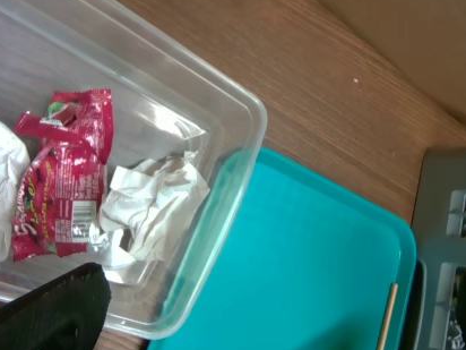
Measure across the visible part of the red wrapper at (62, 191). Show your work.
True size ≈ 12.5 cm
Opposite edges: (61, 256), (64, 93)
Size in pixels = √((64 - 61)² + (256 - 93)²) = 163 px
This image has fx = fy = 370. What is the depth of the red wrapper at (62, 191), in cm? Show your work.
Depth = focal length × true size / size in pixels = 370 × 12.5 / 163 = 28.4 cm
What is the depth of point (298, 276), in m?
0.410
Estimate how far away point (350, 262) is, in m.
0.450
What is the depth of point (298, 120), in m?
0.437
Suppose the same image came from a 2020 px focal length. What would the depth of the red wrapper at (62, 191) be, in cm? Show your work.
Depth = focal length × true size / size in pixels = 2020 × 12.5 / 163 = 154.9 cm
